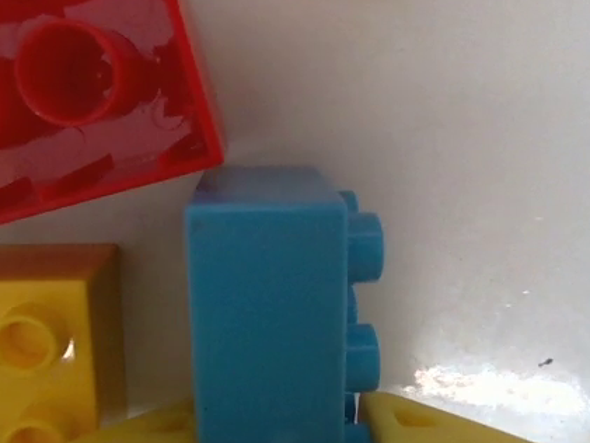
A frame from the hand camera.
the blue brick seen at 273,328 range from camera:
6.6 cm
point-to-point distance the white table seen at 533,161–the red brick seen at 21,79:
8.1 cm
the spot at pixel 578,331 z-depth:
10.6 cm
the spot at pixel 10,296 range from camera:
7.6 cm
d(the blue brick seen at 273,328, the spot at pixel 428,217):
4.3 cm
